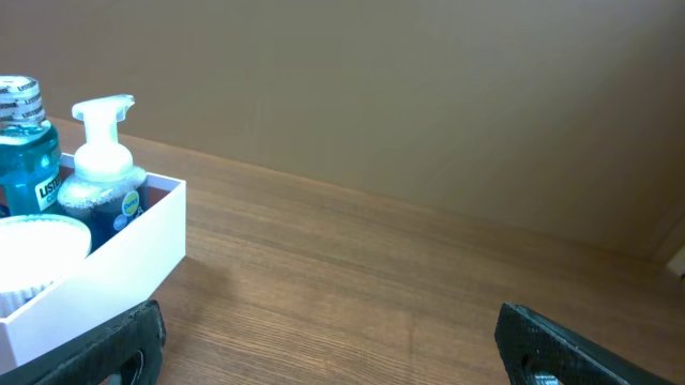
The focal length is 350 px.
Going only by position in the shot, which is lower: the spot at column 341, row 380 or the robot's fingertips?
the spot at column 341, row 380

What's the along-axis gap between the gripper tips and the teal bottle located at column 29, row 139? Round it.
19 cm

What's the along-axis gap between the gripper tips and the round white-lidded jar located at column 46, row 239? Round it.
14 cm

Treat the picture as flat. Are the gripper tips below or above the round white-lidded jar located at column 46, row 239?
below

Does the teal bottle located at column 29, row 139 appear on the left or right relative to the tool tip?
left

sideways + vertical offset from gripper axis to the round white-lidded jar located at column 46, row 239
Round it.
22 cm left, 7 cm down

